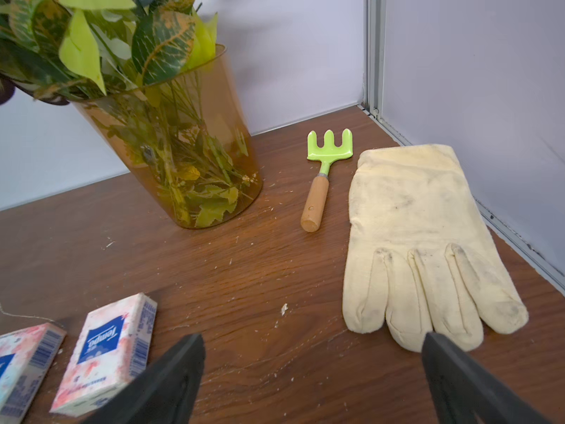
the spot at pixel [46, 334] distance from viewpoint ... 248 mm
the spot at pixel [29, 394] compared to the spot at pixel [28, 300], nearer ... The spot at pixel [29, 394]
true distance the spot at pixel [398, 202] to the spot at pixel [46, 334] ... 379 mm
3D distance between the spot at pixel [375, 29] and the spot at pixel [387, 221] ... 384 mm
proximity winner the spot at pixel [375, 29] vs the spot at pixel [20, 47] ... The spot at pixel [20, 47]
